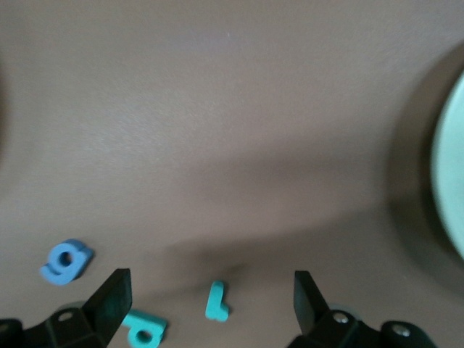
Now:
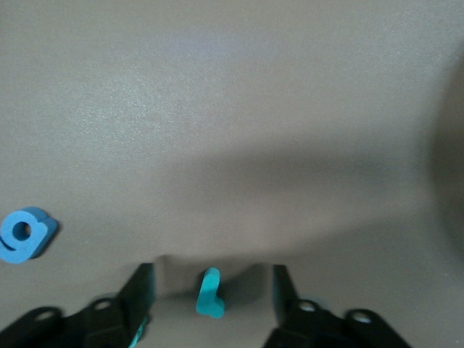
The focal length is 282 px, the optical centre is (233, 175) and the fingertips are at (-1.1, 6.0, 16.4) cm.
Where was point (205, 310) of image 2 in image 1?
[213, 314]
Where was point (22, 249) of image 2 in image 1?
[66, 273]
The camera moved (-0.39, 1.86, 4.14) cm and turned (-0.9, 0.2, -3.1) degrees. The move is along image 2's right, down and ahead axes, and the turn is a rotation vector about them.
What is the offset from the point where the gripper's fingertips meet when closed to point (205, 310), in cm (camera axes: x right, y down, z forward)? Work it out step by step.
In image 1: (213, 314)
Lens distortion: small
With the camera's turn undone = (213, 314) rotated by (0.9, -0.2, 3.1) degrees = (205, 307)
Parallax in y = 307 - 310 = -3 px, too small to triangulate
Depth ~ 15.8 cm
Right of the camera = (x - centre x) * depth / focal length = (205 - 233) * 15.8 / 282 = -1.6 cm
Down from the camera = (y - centre y) * depth / focal length = (310 - 175) * 15.8 / 282 = 7.6 cm
Offset = (right, down, depth) - fingertips = (-1.6, 7.6, 15.8) - (-1.1, 6.0, 16.4) = (-0.5, 1.6, -0.6) cm
If I closed now, would that point be between the fingertips? maybe
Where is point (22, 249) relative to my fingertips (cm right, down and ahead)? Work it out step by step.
In image 1: (66, 273)
Lens distortion: small
With the camera's turn undone = (66, 273) rotated by (0.9, -0.2, 3.1) degrees = (61, 259)
Parallax in x = 61 - 22 = 39 px
Pixels from centre = 61 - 233 = -172 px
Depth = (focal length * move right - pixels from centre * move ahead) / parallax = (282 * (-0.39) - (-172) * 4.14) / 39 = (-109.98 - (-712.08)) / 39 = 602.1 / 39 = 15.4 cm
Right of the camera ~ -11.7 cm
Down from the camera ~ 4.1 cm
Offset = (right, down, depth) - fingertips = (-11.7, 4.1, 15.4) - (-1.1, 6.0, 16.4) = (-10.6, -1.9, -1.0) cm
If I closed now, would that point be between the fingertips? no
